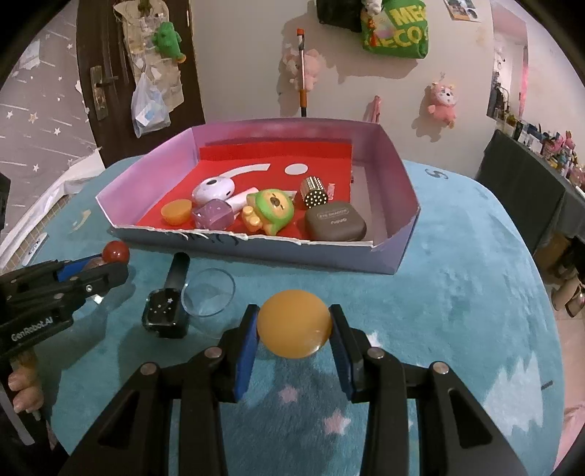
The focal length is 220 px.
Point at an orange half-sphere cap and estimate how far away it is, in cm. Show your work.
Location: (294, 324)
Endpoints: (294, 289), (294, 359)
Size in the image = 359 - 289 = 70 px
Actual size ≈ 3.5 cm
Depth = focal length * actual size / size in the image = 220 * 3.5 / 70 = 11.0 cm
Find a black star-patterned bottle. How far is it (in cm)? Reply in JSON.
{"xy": [166, 311], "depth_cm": 13.6}
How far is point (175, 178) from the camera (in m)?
0.305
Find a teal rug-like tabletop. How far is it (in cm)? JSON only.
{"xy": [457, 311], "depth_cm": 14.1}
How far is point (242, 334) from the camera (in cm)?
8.6
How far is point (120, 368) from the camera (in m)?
0.120
